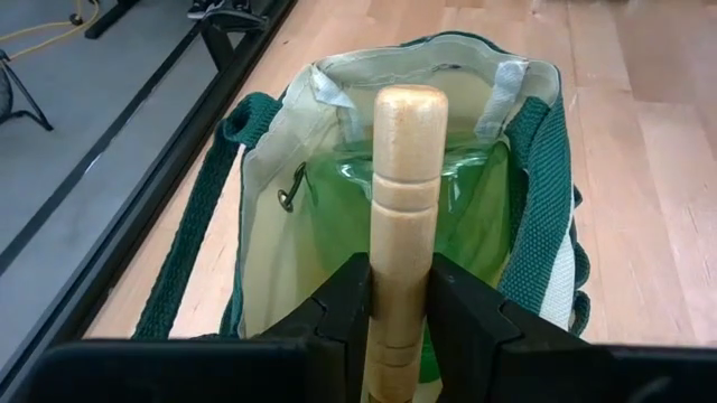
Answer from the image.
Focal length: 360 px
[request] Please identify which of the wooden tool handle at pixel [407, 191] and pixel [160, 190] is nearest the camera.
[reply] The wooden tool handle at pixel [407, 191]
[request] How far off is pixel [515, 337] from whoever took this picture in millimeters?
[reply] 59mm
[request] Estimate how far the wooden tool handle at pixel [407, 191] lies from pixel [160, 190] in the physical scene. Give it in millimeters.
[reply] 285mm
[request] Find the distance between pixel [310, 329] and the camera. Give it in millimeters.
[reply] 61mm
